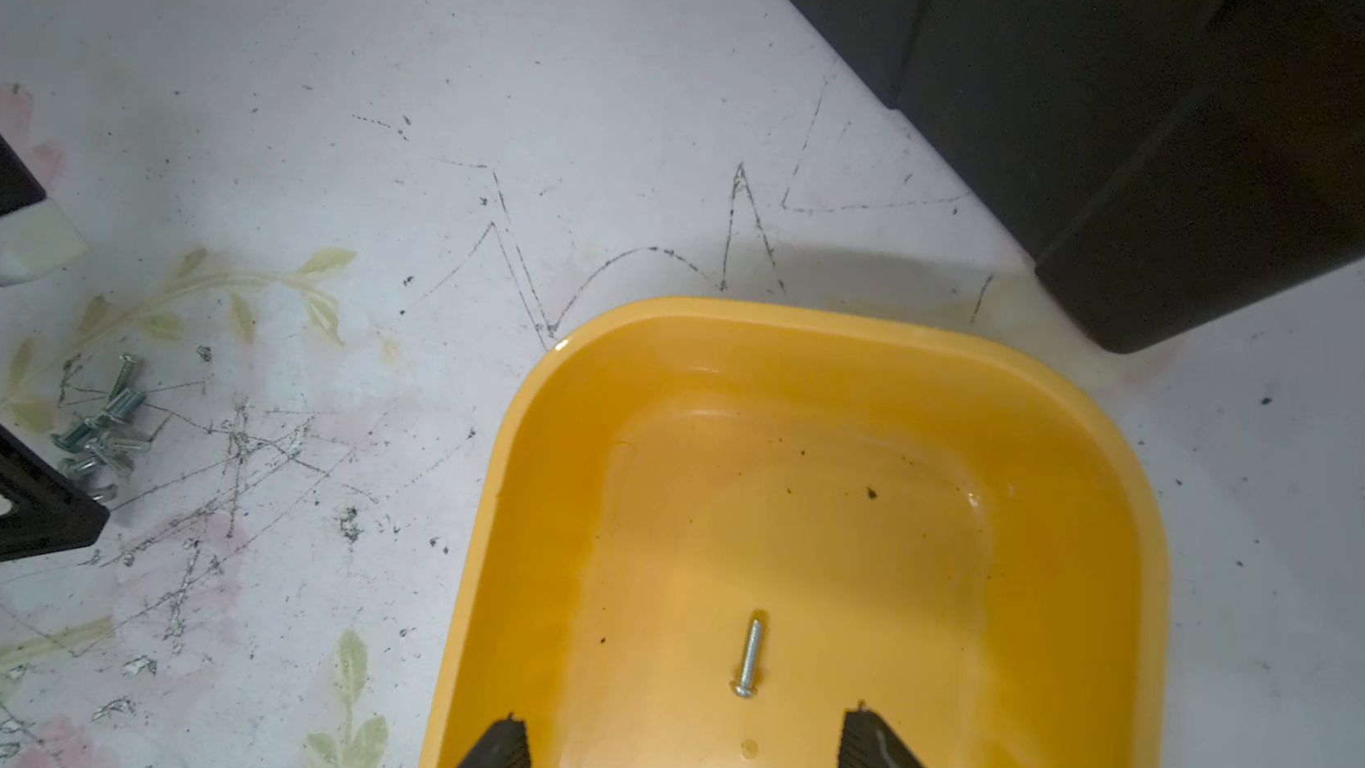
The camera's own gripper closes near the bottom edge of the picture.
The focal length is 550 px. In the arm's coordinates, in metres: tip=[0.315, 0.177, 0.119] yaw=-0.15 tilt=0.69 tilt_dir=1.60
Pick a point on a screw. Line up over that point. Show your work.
Screw: pixel (744, 686)
Spot straight below the gripper: (721, 653)
Gap right in the image ≈ 0.008 m
Gap up in the image ≈ -0.010 m
Image right, in the arm's axes = (cos(yaw), sin(yaw)) = (cos(-0.15), sin(-0.15)) = (0.989, -0.149)
Image up, in the arm's axes = (-sin(yaw), cos(yaw)) = (0.149, 0.989)
Move = gap right × image right + gap up × image up = 0.008 × (0.989, -0.149) + (-0.010) × (0.149, 0.989) = (0.006, -0.011) m
New position = tip + move = (0.315, 0.177) + (0.006, -0.011) = (0.321, 0.166) m
Distance to move = √(0.006² + (-0.011)²) = 0.013 m
Already lined up (within 0.02 m)? 0.013 < 0.02, so yes
